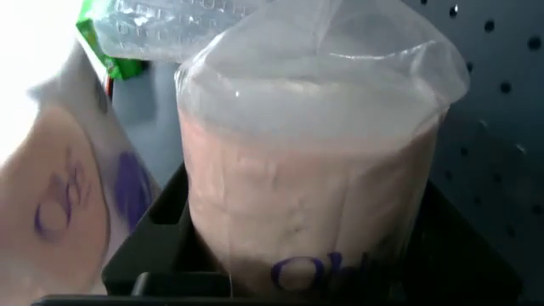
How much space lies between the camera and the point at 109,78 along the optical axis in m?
0.518

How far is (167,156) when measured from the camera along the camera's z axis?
1.220ft

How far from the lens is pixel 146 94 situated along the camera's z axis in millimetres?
476

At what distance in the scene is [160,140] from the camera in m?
0.394

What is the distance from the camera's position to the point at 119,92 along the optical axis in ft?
1.581

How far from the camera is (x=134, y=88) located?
0.489 m
